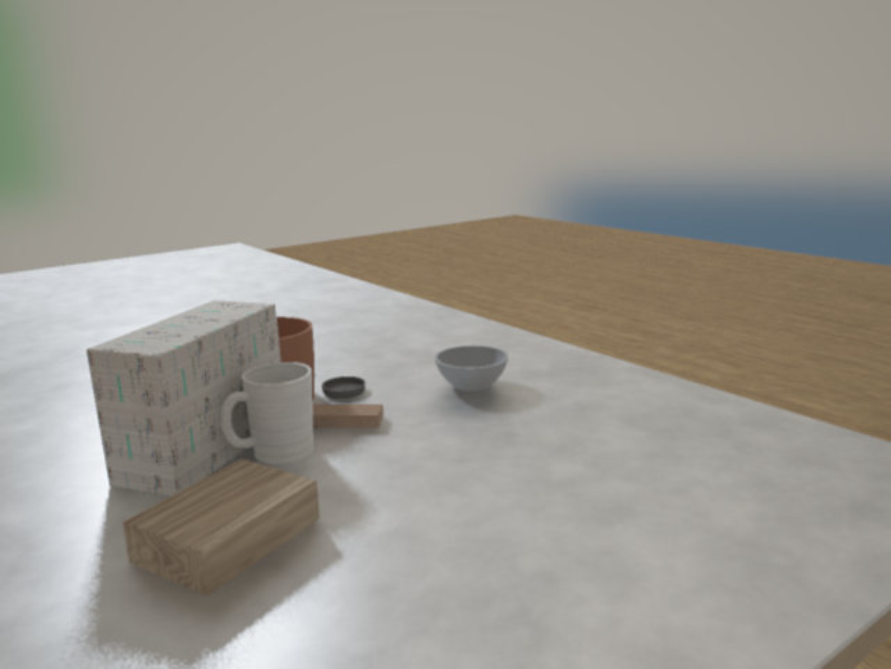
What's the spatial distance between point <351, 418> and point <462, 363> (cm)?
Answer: 21 cm
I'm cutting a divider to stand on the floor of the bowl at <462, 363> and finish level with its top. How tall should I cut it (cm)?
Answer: 4 cm
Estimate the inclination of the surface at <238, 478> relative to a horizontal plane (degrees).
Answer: 0 deg
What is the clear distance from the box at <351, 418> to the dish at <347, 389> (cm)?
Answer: 5 cm
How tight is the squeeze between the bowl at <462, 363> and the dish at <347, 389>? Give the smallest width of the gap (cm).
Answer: 9 cm
